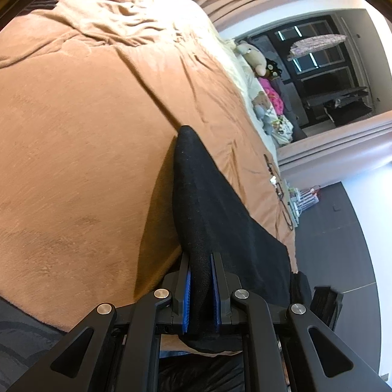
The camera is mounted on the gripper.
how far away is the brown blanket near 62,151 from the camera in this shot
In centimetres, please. About 12.7 centimetres
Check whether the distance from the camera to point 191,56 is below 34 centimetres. No
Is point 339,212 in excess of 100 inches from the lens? No
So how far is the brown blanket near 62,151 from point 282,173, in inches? About 79.9 inches
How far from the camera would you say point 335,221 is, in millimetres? About 1587 millimetres
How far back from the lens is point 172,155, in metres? About 0.260 metres
